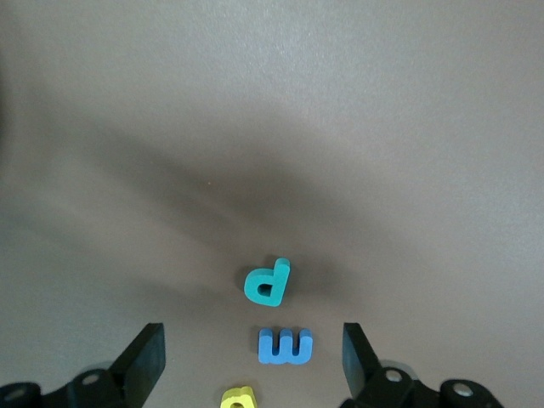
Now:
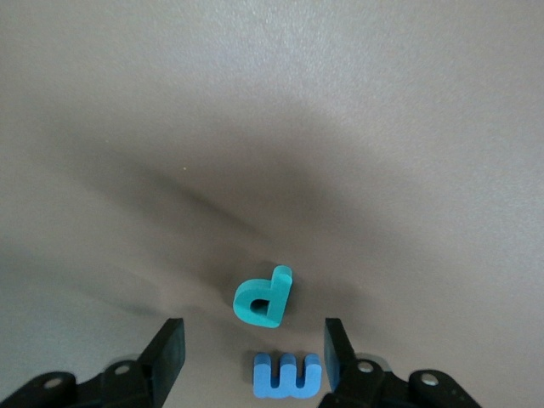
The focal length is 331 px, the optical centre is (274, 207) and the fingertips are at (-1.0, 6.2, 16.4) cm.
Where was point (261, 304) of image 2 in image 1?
[266, 287]
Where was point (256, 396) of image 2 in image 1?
[260, 362]
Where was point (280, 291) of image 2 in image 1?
[280, 278]
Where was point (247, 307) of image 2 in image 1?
[255, 289]
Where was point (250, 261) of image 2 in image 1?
[257, 253]
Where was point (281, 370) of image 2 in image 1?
[281, 341]
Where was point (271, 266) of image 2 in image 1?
[274, 258]
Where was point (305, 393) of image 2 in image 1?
[299, 360]
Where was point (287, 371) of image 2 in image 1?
[285, 342]
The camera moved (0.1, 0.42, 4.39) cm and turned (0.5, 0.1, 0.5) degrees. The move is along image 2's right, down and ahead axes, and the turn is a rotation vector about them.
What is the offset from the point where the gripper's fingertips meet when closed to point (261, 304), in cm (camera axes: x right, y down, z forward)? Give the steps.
Match in image 1: (266, 287)
Lens distortion: small
With the camera's turn undone = (266, 287) rotated by (-0.5, -0.1, -0.5) degrees = (266, 290)
Shift in y = 290 − 304 = -14 px
Pixels from centre = 290 − 207 = 83 px
Depth = (focal length × move down − pixels from centre × move ahead) / shift = (331 × 0.42 − 83 × 4.39) / (-14) = (139.02 − 364.37) / (-14) = -225.35 / (-14) = 16.1 cm
Right of the camera = (x − centre x) × depth / focal length = (261 − 274) × 16.1 / 331 = -0.6 cm
Down from the camera = (y − centre y) × depth / focal length = (304 − 207) × 16.1 / 331 = 4.7 cm
From the fingertips = (right, down, depth) − fingertips = (-0.6, 4.7, 16.1) − (-1.0, 6.2, 16.4) = (0.4, -1.5, -0.3) cm
Between the fingers? maybe
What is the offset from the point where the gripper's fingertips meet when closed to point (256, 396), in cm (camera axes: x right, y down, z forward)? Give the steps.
Match in image 1: (260, 362)
Lens distortion: small
With the camera's turn undone = (260, 362) rotated by (-0.5, -0.1, -0.5) degrees = (261, 366)
Shift in y = 366 − 396 = -30 px
Pixels from centre = 366 − 207 = 159 px
Depth = (focal length × move down − pixels from centre × move ahead) / shift = (331 × 0.42 − 159 × 4.39) / (-30) = (139.02 − 698.01) / (-30) = -558.99 / (-30) = 18.6 cm
Right of the camera = (x − centre x) × depth / focal length = (256 − 274) × 18.6 / 331 = -1.0 cm
Down from the camera = (y − centre y) × depth / focal length = (396 − 207) × 18.6 / 331 = 10.6 cm
From the fingertips = (right, down, depth) − fingertips = (-1.0, 10.6, 18.6) − (-1.0, 6.2, 16.4) = (0.0, 4.4, 2.2) cm
Between the fingers? no
